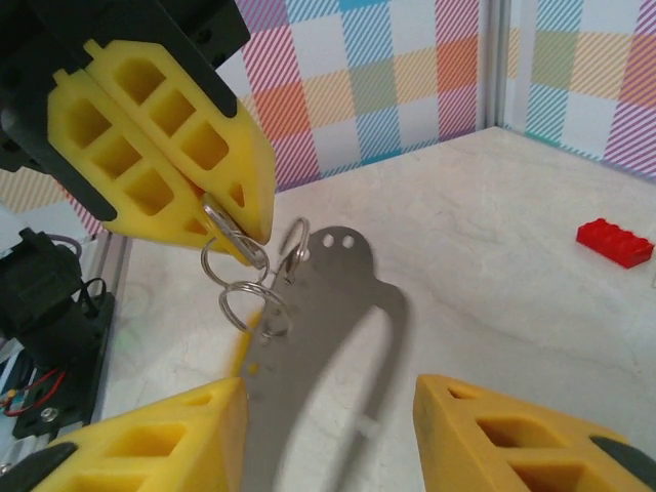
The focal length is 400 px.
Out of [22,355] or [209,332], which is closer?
[209,332]

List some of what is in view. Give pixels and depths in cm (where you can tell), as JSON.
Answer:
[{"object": "keyring", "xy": [247, 288]}, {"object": "red block", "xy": [614, 243], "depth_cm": 42.0}, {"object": "strip", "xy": [338, 297], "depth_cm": 45.9}]

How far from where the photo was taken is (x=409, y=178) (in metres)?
0.669

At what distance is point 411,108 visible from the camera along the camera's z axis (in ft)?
2.564

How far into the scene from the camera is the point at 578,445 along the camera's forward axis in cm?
6.1

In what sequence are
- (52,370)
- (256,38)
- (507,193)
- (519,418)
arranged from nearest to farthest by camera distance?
1. (519,418)
2. (52,370)
3. (507,193)
4. (256,38)

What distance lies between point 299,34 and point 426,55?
0.245m

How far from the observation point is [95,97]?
10.4 cm

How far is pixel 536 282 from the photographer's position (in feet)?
1.375

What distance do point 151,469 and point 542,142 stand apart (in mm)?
835

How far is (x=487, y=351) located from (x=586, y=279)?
145 mm

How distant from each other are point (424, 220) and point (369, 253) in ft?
0.331

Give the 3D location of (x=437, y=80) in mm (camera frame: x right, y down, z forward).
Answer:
(219, -321, 769)

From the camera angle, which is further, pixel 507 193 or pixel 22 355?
pixel 507 193

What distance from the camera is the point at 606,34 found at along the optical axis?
56.5 cm

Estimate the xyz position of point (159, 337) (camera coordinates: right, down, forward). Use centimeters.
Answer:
(-18.7, 10.3, 45.8)

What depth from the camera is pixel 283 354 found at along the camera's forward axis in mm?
404

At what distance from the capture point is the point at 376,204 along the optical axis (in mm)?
616
